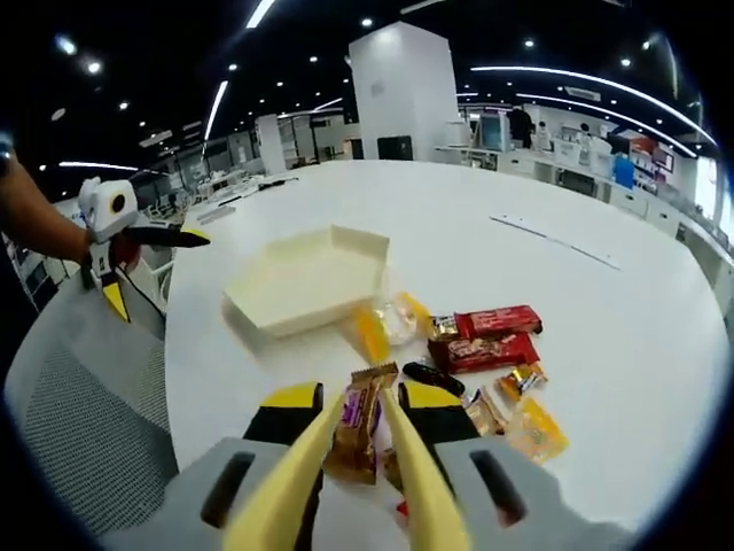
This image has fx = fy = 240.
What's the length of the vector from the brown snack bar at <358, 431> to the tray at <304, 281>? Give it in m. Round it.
0.2 m
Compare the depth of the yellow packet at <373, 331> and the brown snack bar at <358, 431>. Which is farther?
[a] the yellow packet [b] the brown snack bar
a
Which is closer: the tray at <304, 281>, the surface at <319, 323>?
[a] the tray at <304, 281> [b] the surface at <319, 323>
b
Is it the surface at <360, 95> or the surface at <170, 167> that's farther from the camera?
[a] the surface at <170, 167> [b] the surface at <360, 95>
a
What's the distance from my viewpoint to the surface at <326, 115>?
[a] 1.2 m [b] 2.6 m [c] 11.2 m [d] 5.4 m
d
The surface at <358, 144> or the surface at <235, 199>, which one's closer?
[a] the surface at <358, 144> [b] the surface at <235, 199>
b
